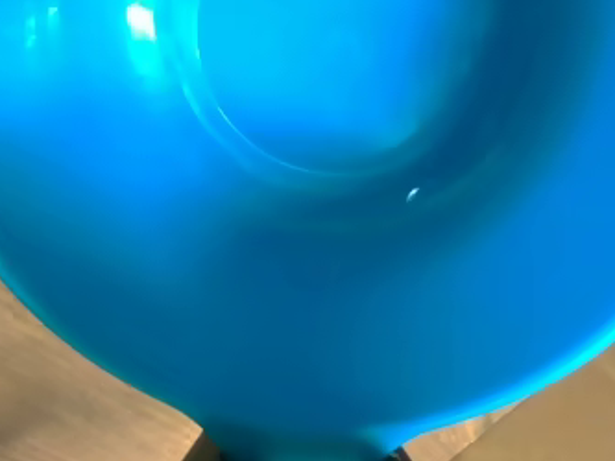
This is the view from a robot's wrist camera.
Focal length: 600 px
### Roughly how far is the bright blue scoop located at <327, 152> from the point at <255, 303> in the actual scene?
About 0.030m apart.

### How far is the point at <281, 165> away from the point at <602, 294>?
~0.056m

### Please tell me the depth of the bright blue scoop located at <327, 152> as seen from the camera.
The camera is 0.102m from the bright blue scoop located at <327, 152>.

### Depth estimate for the point at <397, 395>, please.
Roughly 0.075m.

### What distance separates the point at <602, 294> from the camera?
About 0.066m.

